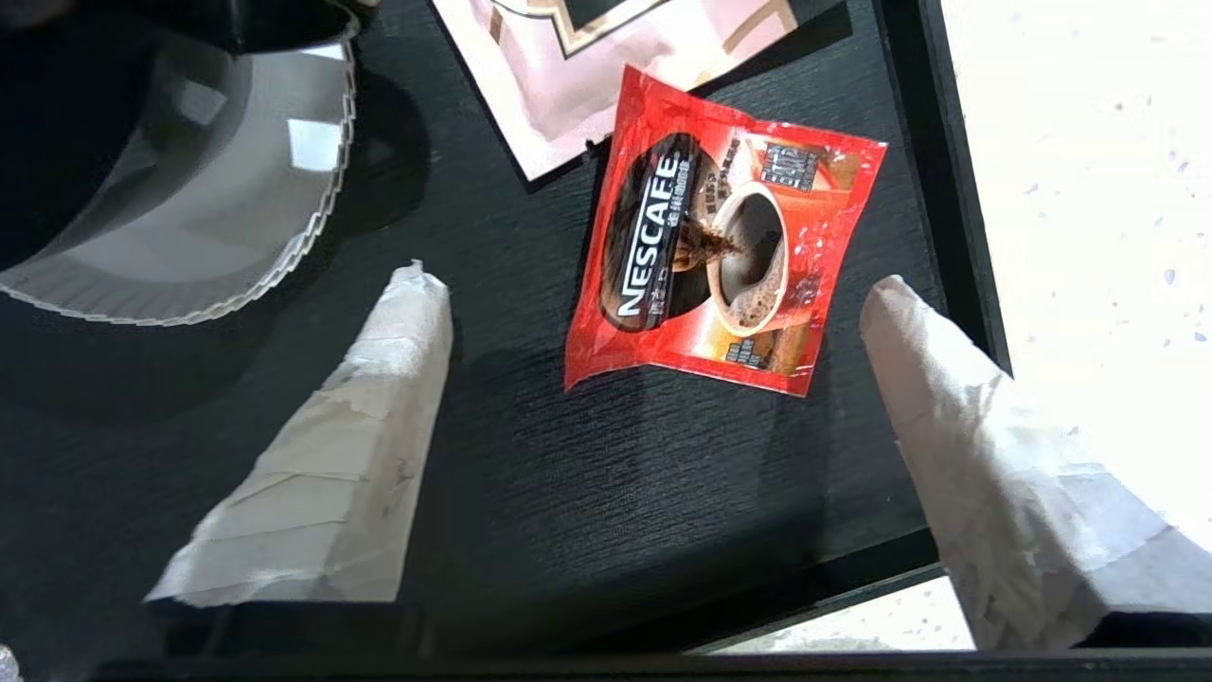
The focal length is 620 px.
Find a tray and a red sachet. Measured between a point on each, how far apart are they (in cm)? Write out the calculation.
Tray: pixel (667, 510), depth ≈ 15.4 cm
Red sachet: pixel (734, 190), depth ≈ 13.6 cm
Gap across the image ≈ 7.7 cm
Depth gap = 15.4 - 13.6 = 1.8 cm
Straight-line distance = √(gap across the image² + depth gap²) = √(7.7² + 1.8²) = 7.9 cm
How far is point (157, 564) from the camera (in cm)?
15.1
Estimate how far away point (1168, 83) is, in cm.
13.8
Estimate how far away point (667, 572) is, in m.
0.160
